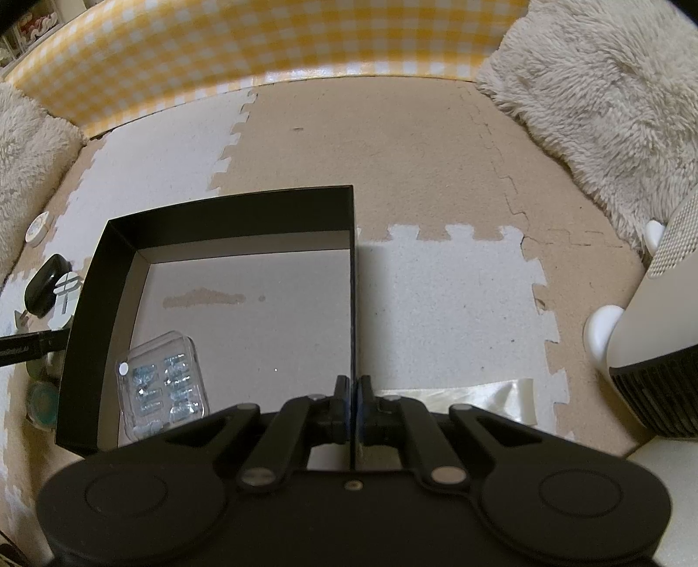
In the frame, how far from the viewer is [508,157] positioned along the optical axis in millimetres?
293

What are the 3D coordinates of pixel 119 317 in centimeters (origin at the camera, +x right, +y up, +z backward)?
(-19.4, -1.2, -21.4)

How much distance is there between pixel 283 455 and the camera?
6.2 centimetres

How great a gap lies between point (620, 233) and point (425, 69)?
32.9 cm

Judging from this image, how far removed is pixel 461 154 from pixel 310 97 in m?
0.210

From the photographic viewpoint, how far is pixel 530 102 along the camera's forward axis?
0.274 metres

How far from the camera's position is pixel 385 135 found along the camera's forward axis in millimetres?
311

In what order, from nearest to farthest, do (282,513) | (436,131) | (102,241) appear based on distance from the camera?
(282,513), (102,241), (436,131)

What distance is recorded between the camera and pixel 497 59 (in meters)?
0.305

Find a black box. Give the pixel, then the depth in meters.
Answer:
(210, 220), 0.211 meters

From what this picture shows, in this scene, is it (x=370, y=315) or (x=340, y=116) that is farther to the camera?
(x=340, y=116)

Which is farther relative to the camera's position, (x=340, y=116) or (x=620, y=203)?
(x=340, y=116)

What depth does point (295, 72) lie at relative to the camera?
0.372 metres

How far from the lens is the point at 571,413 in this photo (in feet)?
0.615

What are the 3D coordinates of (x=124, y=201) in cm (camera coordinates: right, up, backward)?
(-27.7, 12.1, -30.2)

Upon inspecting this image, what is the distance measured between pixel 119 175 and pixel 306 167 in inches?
10.91

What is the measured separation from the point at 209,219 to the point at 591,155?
0.348 m

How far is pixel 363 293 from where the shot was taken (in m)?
0.235
